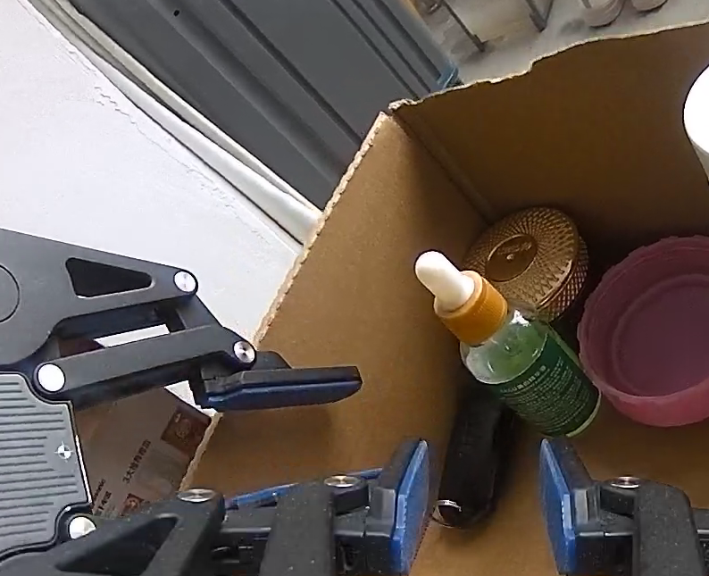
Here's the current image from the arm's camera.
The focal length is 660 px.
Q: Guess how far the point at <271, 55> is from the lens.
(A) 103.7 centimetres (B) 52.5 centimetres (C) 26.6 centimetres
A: A
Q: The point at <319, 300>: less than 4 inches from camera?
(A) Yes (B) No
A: B
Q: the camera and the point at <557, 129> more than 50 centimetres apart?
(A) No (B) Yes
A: A
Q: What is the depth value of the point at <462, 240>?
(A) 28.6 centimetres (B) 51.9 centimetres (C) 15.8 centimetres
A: A
